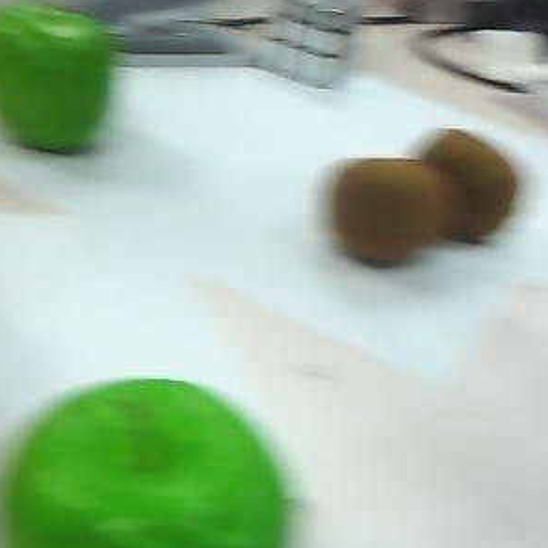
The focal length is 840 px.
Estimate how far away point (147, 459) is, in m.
0.217
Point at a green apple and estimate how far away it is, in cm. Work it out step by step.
Position in the image: (45, 58)
Edge pixels: (34, 146), (54, 8)
Apparent size = sqrt((54 - 34)**2 + (146 - 8)**2) = 139 px
Real size ~ 7.5 cm
Distance from the camera = focal length * real size / apparent size = 840 * 7.5 / 139 = 45.3 cm
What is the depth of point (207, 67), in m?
0.664
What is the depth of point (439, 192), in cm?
44.5
